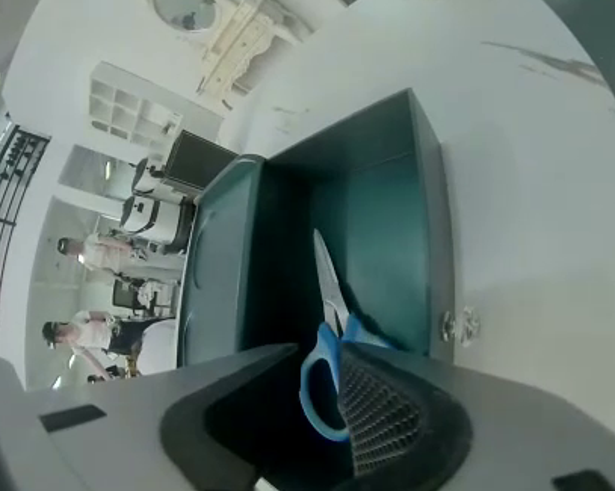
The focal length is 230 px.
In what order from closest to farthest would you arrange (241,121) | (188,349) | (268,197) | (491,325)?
(491,325) → (268,197) → (188,349) → (241,121)

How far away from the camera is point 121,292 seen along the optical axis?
9.326 ft

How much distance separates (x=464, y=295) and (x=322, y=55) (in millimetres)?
383

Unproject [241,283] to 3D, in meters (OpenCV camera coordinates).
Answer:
(-0.051, 0.029, 0.173)

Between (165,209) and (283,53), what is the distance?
267.6 centimetres

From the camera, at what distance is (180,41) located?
1.478m

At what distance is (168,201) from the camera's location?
3235mm

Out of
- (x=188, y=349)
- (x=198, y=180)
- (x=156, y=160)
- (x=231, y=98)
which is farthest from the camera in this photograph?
(x=156, y=160)

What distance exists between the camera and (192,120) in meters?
2.221

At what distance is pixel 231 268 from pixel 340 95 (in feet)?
0.772

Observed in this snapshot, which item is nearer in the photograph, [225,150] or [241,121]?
[225,150]

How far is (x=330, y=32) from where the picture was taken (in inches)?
11.54

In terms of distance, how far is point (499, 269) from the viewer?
0.392 feet

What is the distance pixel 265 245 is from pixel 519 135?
215 mm

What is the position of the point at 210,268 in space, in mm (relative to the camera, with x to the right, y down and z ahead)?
(-97, 23, 222)

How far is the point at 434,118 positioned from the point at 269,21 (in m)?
1.724

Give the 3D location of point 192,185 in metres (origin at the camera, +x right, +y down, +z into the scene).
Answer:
(-0.199, -0.102, 0.364)

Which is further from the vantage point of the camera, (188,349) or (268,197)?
(188,349)

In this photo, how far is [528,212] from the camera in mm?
109

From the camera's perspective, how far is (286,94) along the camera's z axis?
0.346 meters

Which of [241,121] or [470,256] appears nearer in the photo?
[470,256]

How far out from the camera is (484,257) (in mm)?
128

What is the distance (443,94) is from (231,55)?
1895 mm
